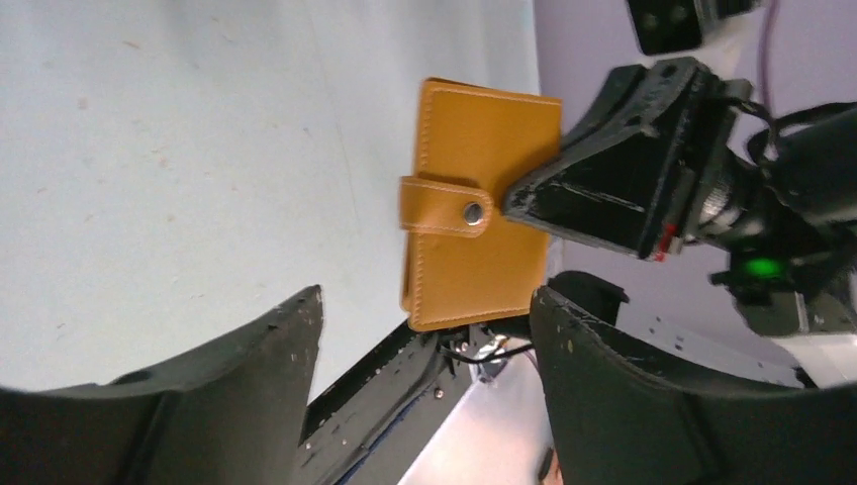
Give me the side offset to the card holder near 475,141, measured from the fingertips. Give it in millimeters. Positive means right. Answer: +20
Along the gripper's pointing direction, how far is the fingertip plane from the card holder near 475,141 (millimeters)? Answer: 71
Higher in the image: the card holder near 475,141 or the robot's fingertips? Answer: the card holder near 475,141
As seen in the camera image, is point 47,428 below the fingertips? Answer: yes
